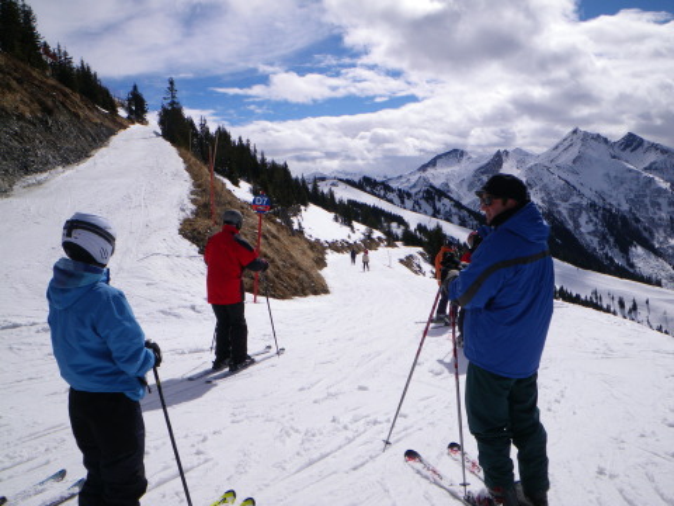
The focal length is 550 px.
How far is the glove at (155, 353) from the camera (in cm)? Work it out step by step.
Edge pixels: (148, 339), (159, 366)
Real span ≈ 13.8 cm
Span in pixels = √((159 - 148)² + (366 - 339)²) = 29 px
Distance = focal length × real span / span in pixels = 550 × 13.8 / 29 = 261.7 cm
